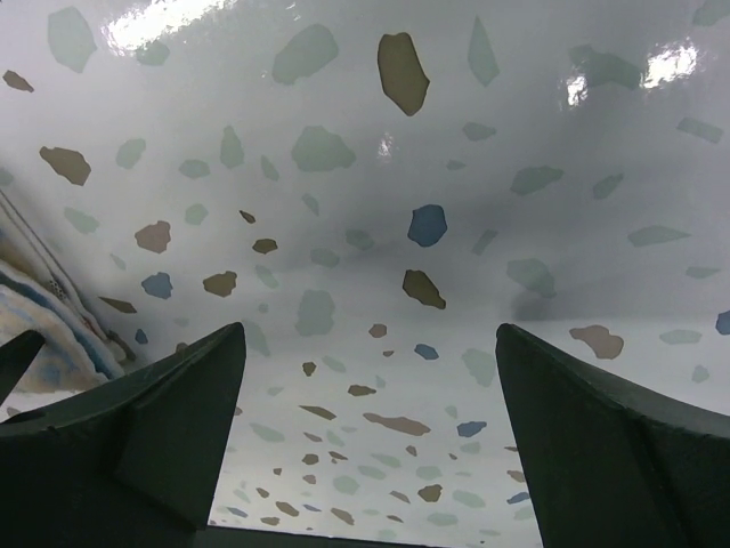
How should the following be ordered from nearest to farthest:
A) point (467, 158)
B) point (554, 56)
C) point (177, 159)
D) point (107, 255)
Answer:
1. point (554, 56)
2. point (467, 158)
3. point (177, 159)
4. point (107, 255)

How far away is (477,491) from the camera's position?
229mm

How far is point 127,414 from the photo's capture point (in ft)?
0.258

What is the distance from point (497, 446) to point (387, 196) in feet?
0.427

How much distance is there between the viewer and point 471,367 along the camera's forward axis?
17.6 centimetres

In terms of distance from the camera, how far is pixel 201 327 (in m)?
0.202

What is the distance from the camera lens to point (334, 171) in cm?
13.9

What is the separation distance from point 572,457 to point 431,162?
8.3 centimetres

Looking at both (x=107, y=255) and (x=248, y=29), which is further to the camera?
(x=107, y=255)

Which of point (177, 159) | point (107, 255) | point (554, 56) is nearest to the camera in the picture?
point (554, 56)

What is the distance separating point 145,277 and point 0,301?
73mm

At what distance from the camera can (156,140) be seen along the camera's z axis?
0.482 feet

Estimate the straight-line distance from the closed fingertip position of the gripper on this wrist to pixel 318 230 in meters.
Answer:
0.039

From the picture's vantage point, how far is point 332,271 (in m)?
0.163

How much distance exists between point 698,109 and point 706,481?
90 millimetres

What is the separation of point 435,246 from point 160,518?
10.3cm

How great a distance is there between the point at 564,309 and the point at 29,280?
221 mm

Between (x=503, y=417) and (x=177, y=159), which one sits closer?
(x=177, y=159)

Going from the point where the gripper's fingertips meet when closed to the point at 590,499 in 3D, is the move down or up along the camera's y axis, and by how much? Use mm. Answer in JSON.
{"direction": "down", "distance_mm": 24}

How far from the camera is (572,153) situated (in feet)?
0.388

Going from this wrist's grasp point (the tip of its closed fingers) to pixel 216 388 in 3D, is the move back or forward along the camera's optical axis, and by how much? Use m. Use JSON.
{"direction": "back", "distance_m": 0.028}

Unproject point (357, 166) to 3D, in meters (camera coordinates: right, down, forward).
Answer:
(-0.005, -0.035, 0.136)

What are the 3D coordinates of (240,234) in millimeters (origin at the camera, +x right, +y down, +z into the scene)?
(-49, -17, 163)

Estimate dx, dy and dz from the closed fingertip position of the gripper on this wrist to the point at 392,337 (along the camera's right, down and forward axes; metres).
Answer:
(0.009, 0.004, 0.027)

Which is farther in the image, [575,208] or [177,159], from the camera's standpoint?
[177,159]

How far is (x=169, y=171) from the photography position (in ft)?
0.503

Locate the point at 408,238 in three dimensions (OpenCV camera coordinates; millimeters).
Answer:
(11, -14, 147)
